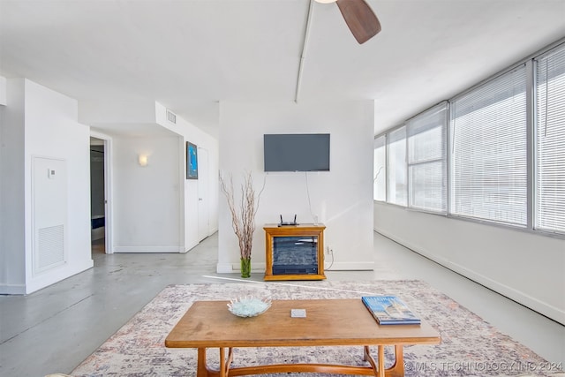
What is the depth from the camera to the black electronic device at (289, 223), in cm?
398.4
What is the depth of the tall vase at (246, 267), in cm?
387.1
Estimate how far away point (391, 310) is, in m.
1.752
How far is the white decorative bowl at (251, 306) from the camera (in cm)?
175.1
